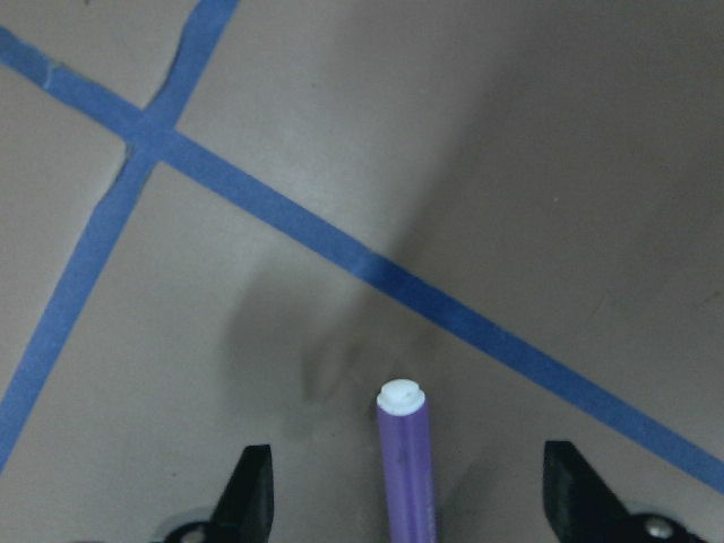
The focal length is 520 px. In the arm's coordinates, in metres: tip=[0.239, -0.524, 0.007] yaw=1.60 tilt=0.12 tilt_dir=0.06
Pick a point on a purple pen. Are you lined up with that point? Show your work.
Purple pen: at (403, 419)
Spot straight below the gripper: (404, 451)
Gap right in the image ~ -0.001 m
Gap up in the image ~ 0.012 m
Image right, in the arm's axes = (cos(yaw), sin(yaw)) = (cos(1.60), sin(1.60)) = (-0.029, 1.000)
Image up, in the arm's axes = (-sin(yaw), cos(yaw)) = (-1.000, -0.029)
Move = gap right * image right + gap up * image up = -0.001 * (-0.029, 1.000) + 0.012 * (-1.000, -0.029) = (-0.012, -0.001) m
Goal = tip + move = (0.239, -0.524) + (-0.012, -0.001) = (0.227, -0.525) m
Length of the move = sqrt((-0.012)**2 + (-0.001)**2) = 0.012 m
Lined up (within 0.02 m)? 0.012 < 0.02, so yes
